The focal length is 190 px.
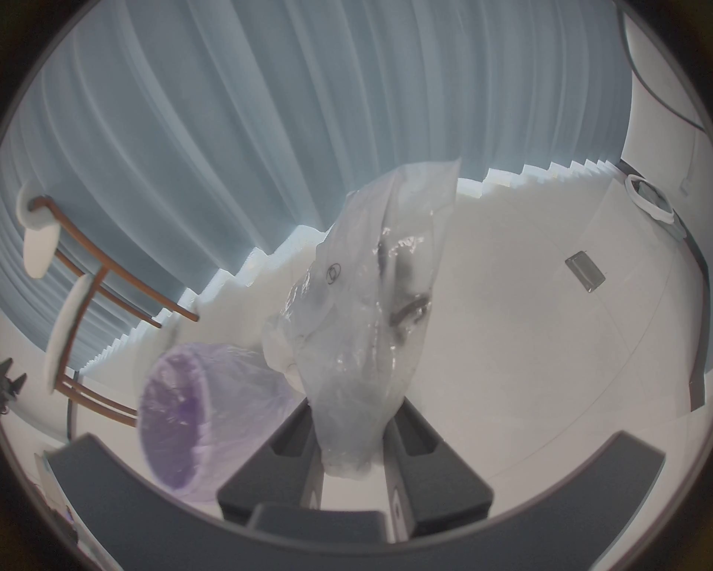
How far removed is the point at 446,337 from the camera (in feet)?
1.195

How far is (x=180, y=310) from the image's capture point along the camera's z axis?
1.749ft

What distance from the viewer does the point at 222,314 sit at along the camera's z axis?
1.919ft

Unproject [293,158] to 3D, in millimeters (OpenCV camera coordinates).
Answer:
(-158, -323, 422)

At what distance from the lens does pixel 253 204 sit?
0.494 metres

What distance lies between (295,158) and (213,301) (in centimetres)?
59.0

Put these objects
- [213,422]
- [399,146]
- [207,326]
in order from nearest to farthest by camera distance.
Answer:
[213,422] → [399,146] → [207,326]

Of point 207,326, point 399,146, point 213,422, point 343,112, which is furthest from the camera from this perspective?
point 207,326

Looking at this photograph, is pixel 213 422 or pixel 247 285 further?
pixel 247 285

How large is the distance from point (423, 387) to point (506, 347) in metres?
0.188

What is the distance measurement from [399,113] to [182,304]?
3.557 ft

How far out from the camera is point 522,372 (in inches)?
10.94

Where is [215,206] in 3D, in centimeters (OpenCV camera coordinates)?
(-43.3, -24.2, 48.6)

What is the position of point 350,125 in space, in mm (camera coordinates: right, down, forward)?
(-14, -420, 416)

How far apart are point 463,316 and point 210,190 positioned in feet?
2.491

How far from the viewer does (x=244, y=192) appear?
17.95 inches

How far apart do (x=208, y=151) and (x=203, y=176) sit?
115 millimetres

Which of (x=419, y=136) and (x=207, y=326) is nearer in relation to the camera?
(x=419, y=136)

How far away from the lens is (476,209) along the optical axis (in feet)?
1.733

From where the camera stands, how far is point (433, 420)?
11.41 inches

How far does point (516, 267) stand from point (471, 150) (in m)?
0.402

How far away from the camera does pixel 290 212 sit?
23.63 inches

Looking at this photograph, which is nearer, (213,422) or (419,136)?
(213,422)
